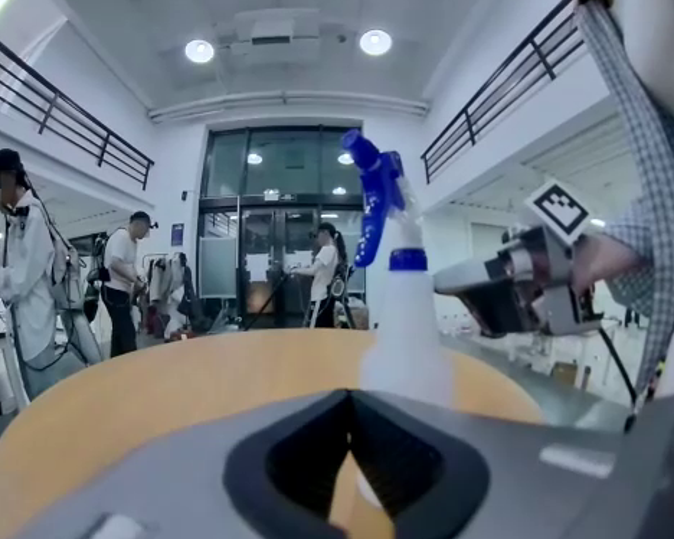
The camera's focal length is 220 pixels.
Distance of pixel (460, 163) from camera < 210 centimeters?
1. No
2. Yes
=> 1
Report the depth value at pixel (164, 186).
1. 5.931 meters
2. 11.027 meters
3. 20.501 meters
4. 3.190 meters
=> 4
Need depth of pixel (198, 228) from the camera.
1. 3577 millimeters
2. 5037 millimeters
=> 1
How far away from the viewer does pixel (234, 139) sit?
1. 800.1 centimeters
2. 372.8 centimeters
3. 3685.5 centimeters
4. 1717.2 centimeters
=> 2
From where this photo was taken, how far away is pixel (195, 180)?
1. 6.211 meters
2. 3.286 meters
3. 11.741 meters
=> 2
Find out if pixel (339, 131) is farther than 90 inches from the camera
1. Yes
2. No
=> 1
